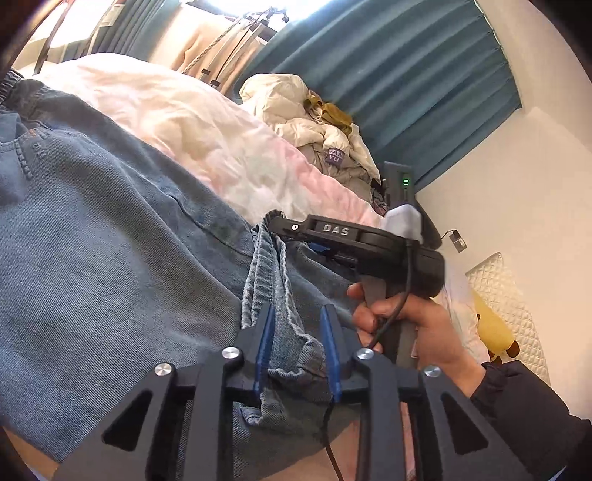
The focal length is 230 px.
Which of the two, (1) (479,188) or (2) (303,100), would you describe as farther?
(1) (479,188)

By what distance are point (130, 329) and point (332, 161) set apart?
102.4 cm

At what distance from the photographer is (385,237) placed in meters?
0.160

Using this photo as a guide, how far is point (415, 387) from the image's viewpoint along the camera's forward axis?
61 millimetres

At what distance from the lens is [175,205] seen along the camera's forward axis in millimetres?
170

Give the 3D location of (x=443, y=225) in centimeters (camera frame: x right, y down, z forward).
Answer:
(120.1, -21.9, 155.5)

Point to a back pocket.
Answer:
(22, 148)

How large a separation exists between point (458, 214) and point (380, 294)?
180.3cm

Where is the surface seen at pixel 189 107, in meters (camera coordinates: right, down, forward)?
(-0.158, -0.218, 0.261)

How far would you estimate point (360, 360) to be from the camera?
73 mm

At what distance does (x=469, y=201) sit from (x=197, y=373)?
6.597 feet

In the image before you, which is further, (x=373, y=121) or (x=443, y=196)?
(x=443, y=196)

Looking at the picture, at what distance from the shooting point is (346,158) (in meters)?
1.026

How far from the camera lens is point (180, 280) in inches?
5.37

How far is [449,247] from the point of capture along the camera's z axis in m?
1.465

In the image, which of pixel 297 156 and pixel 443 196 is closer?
pixel 297 156

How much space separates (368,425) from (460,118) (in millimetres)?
2109

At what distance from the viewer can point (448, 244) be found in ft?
4.858
